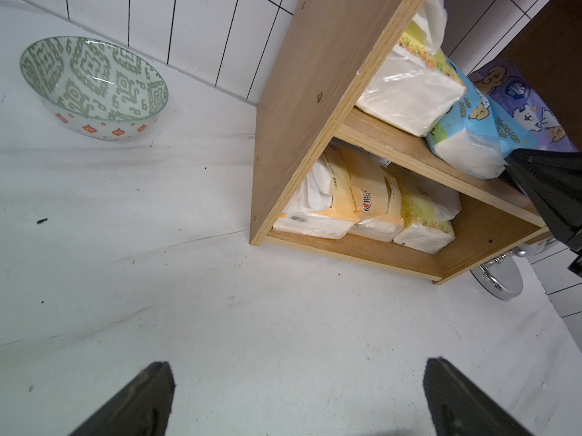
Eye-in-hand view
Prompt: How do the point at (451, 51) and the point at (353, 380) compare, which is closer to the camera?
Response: the point at (353, 380)

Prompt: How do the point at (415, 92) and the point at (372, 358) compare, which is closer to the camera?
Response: the point at (415, 92)

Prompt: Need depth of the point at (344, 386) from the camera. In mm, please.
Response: 271 mm

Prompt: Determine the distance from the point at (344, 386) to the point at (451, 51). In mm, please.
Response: 503 mm

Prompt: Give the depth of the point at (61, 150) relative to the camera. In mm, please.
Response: 265 mm

